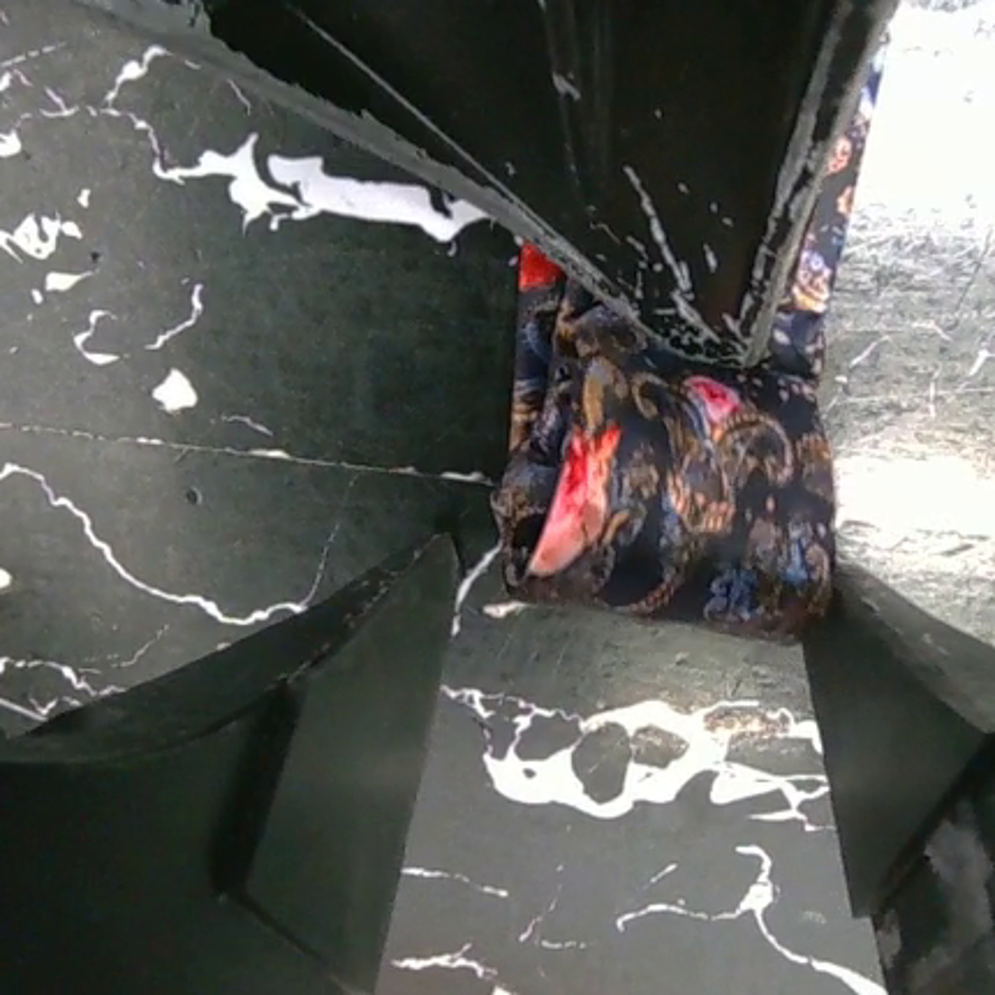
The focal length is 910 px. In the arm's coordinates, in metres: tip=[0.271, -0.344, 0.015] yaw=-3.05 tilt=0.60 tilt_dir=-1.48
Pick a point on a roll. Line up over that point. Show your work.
Roll: at (665, 475)
Going straight down, the gripper lands at: (621, 557)
Error right in the image: about 0.005 m
Error up in the image: about 0.025 m
Image right, in the arm's axes = (cos(yaw), sin(yaw)) = (cos(-3.05), sin(-3.05)) = (-0.996, -0.091)
Image up, in the arm's axes = (-sin(yaw), cos(yaw)) = (0.091, -0.996)
Move = error right * image right + error up * image up = 0.005 * (-0.996, -0.091) + 0.025 * (0.091, -0.996) = (-0.003, -0.025) m
Goal = tip + move = (0.271, -0.344) + (-0.003, -0.025) = (0.268, -0.369) m
Length of the move = sqrt((-0.003)^2 + (-0.025)^2) = 0.025 m
Lined up before the move (within 0.02 m)? 0.025 >= 0.02, so no
